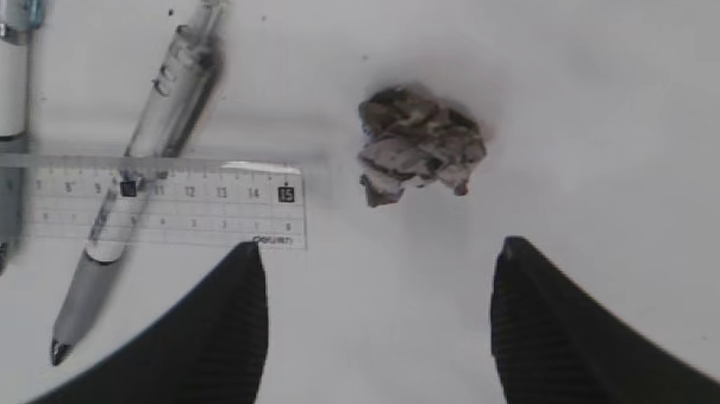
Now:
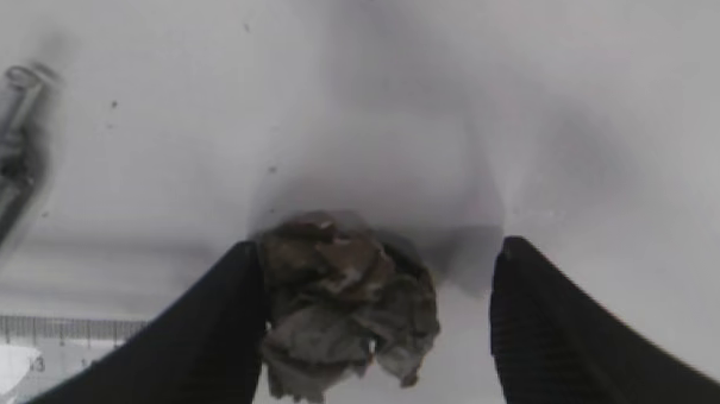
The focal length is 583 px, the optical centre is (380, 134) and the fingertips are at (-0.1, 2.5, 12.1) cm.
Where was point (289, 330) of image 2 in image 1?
[375, 149]
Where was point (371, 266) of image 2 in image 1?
[432, 114]
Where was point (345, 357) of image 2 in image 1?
[414, 170]
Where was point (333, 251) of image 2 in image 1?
[405, 105]
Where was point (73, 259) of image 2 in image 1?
[241, 129]
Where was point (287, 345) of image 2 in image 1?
[373, 157]
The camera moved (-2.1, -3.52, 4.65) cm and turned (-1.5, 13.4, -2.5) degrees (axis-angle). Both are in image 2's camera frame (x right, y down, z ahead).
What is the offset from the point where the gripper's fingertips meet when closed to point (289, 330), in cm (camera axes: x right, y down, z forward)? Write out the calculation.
In image 1: (375, 149)
Lens distortion: small
Corrected for the turn = (375, 149) rotated by (1.5, -13.4, 2.5) degrees = (236, 131)
Parallax in y = 131 − 330 = -199 px
Pixels from centre = 131 − 134 = -3 px
Depth = (focal length × move down − pixels from centre × move ahead) / parallax = (583 × (-3.52) − (-3) × 4.65) / (-199) = (-2052.16 − (-13.95)) / (-199) = -2038.21 / (-199) = 10.2 cm
Right of the camera = (x − centre x) × depth / focal length = (289 − 380) × 10.2 / 583 = -1.6 cm
Down from the camera = (y − centre y) × depth / focal length = (330 − 134) × 10.2 / 583 = 3.4 cm
Offset = (right, down, depth) − fingertips = (-1.6, 3.4, 10.2) − (-0.1, 2.5, 12.1) = (-1.5, 0.9, -1.9) cm
Would the fingertips close on that exact spot? yes
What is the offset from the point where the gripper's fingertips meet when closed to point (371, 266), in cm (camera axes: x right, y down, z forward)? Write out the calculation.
In image 1: (432, 114)
Lens distortion: small
Corrected for the turn = (432, 114) rotated by (1.5, -13.4, 2.5) degrees = (296, 98)
Parallax in y = 98 − 266 = -168 px
Pixels from centre = 98 − 134 = -36 px
Depth = (focal length × move down − pixels from centre × move ahead) / parallax = (583 × (-3.52) − (-36) × 4.65) / (-168) = (-2052.16 − (-167.4)) / (-168) = -1884.76 / (-168) = 11.2 cm
Right of the camera = (x − centre x) × depth / focal length = (371 − 380) × 11.2 / 583 = -0.2 cm
Down from the camera = (y − centre y) × depth / focal length = (266 − 134) × 11.2 / 583 = 2.5 cm
Offset = (right, down, depth) − fingertips = (-0.2, 2.5, 11.2) − (-0.1, 2.5, 12.1) = (-0.1, 0.0, -0.9) cm
Would the fingertips close on that exact spot? yes
